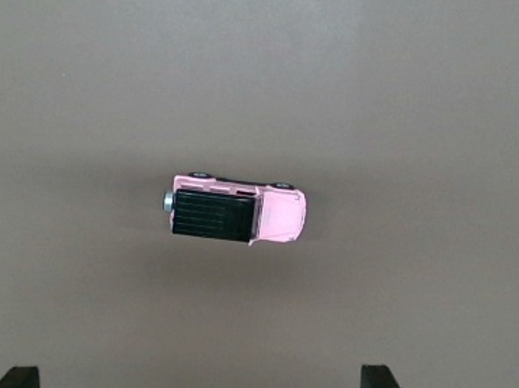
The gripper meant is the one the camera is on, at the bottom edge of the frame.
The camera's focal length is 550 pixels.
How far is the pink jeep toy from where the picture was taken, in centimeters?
I'd say 48.2 centimeters.
